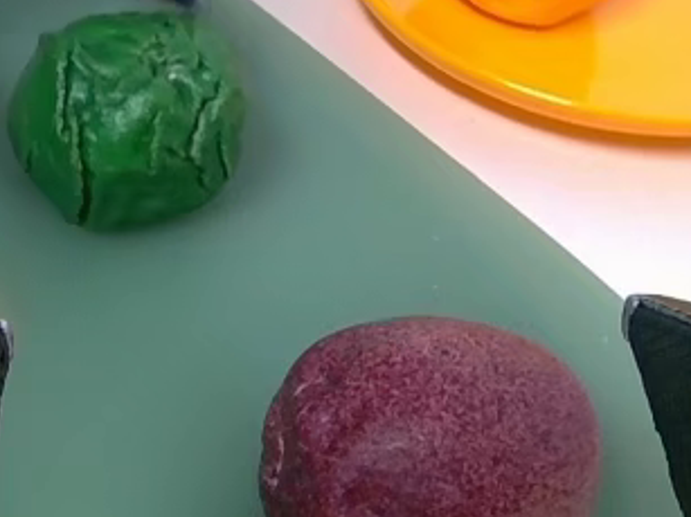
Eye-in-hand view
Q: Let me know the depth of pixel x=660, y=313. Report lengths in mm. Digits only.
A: 98
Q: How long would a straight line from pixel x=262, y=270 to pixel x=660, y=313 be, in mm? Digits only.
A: 146
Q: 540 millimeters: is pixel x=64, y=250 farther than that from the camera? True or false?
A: false
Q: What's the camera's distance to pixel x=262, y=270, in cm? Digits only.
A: 23.3
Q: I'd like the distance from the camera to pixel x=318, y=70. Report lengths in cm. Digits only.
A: 29.2
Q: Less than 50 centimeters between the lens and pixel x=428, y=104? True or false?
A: true
